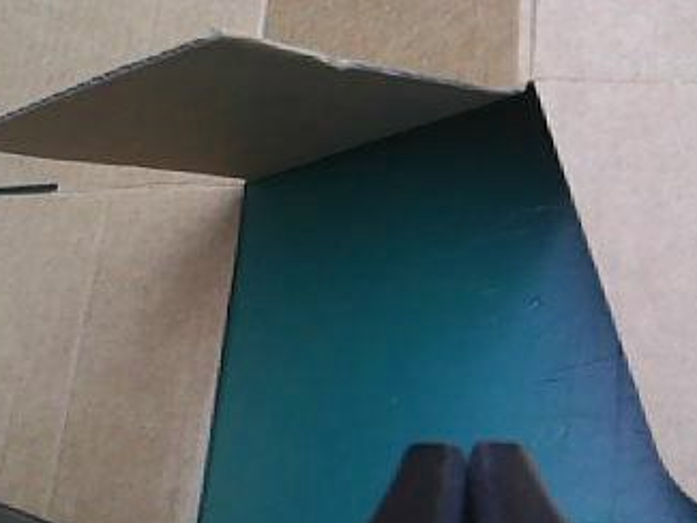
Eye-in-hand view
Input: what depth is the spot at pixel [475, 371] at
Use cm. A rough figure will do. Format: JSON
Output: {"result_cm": 26}
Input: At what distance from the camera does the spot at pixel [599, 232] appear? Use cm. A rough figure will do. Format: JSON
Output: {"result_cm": 24}
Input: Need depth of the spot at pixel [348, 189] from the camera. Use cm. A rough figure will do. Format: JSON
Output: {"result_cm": 30}
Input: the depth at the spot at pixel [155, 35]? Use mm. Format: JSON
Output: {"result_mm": 337}
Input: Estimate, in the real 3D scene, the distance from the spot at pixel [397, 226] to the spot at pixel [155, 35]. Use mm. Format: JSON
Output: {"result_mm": 108}
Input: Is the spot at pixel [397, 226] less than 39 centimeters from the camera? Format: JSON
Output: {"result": true}
